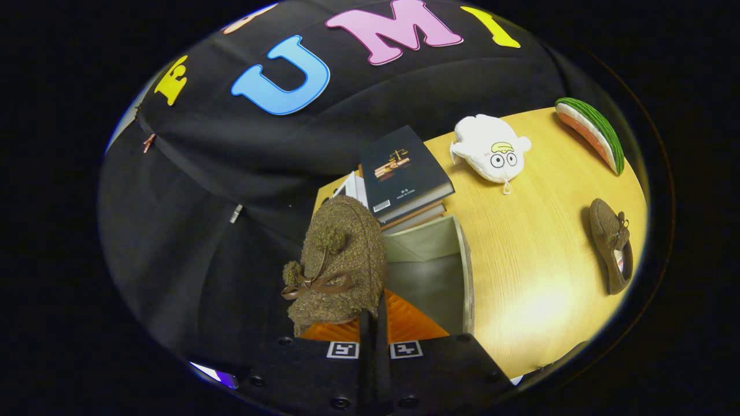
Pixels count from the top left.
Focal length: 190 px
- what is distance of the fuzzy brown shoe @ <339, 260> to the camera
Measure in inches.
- 5.2 inches
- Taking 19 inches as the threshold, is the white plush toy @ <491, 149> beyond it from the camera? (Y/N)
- N
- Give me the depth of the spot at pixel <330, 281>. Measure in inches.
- 4.8 inches
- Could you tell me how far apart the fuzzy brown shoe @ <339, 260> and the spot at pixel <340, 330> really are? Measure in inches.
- 2.4 inches
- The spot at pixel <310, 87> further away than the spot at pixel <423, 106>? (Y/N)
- N
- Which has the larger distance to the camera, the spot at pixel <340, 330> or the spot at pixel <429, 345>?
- The spot at pixel <340, 330>
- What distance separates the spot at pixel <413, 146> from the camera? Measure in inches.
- 16.5 inches
